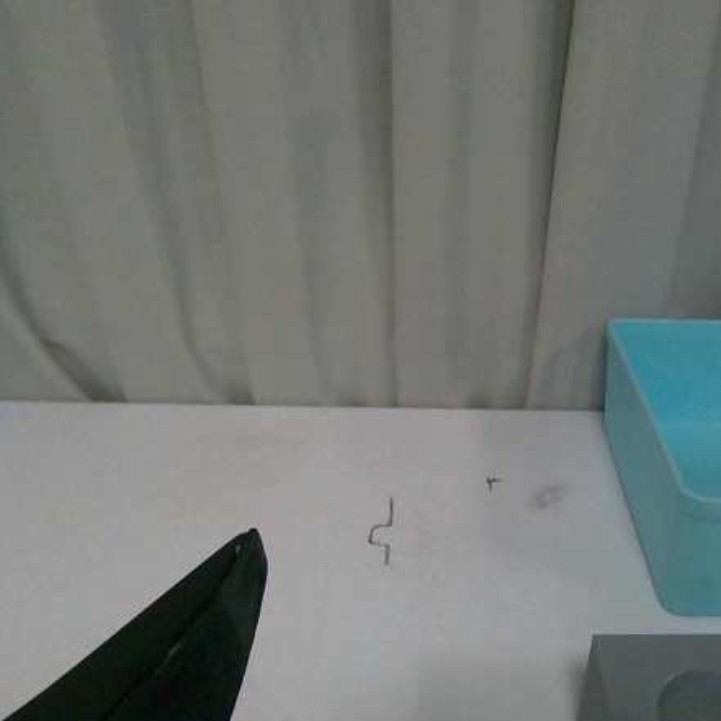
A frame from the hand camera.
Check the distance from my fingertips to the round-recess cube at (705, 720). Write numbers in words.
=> two hundred thirty-two millimetres
